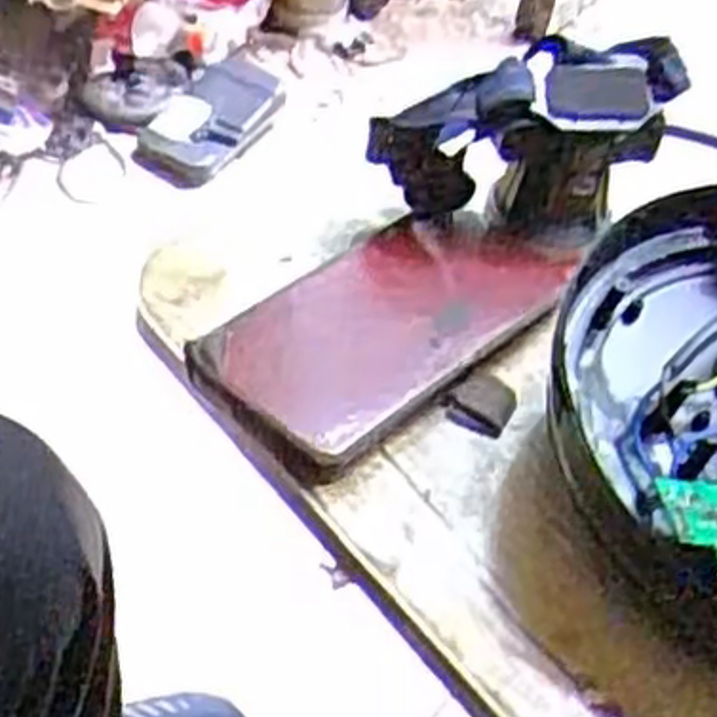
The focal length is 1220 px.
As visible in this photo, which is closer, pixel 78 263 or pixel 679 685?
pixel 679 685

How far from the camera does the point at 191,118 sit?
1.37 metres

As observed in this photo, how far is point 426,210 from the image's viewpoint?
569 mm

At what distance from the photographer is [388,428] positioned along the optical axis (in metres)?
0.48

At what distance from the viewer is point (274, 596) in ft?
3.40

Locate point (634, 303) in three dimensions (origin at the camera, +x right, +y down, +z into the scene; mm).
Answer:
(110, -22, 507)

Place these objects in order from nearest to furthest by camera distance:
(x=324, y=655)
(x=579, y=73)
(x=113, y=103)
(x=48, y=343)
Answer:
(x=579, y=73), (x=324, y=655), (x=48, y=343), (x=113, y=103)

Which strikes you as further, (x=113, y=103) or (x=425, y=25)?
(x=425, y=25)

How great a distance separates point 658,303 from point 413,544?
0.495 feet

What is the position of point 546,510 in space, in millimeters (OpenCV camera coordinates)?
(70, 57, 464)

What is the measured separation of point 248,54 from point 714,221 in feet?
3.57

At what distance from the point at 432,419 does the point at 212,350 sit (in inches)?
3.69

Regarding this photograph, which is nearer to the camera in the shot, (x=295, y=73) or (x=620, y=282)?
(x=620, y=282)

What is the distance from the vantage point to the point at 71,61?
4.680 ft

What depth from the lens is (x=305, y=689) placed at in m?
0.99

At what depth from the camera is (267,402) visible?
480 millimetres

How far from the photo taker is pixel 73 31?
4.533ft

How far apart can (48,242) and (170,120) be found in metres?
0.22

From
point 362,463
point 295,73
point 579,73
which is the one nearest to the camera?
point 362,463

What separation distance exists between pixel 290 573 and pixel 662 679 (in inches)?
25.48

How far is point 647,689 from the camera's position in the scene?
16.39 inches

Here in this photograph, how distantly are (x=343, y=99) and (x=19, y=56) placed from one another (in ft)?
1.25

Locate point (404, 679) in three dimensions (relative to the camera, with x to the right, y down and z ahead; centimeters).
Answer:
(3.7, 26.0, 98.0)
